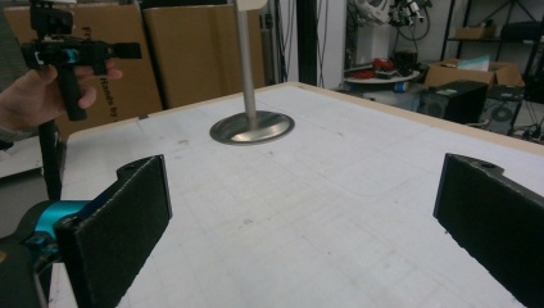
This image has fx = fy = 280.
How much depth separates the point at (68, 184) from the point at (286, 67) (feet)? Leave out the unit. 3.6
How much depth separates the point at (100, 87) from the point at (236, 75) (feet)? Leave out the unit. 1.1
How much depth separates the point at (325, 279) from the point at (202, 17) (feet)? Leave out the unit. 5.2
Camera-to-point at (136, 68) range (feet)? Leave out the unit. 5.9
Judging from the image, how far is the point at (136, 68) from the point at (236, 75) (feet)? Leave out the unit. 2.2
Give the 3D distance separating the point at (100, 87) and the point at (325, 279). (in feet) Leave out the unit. 6.4
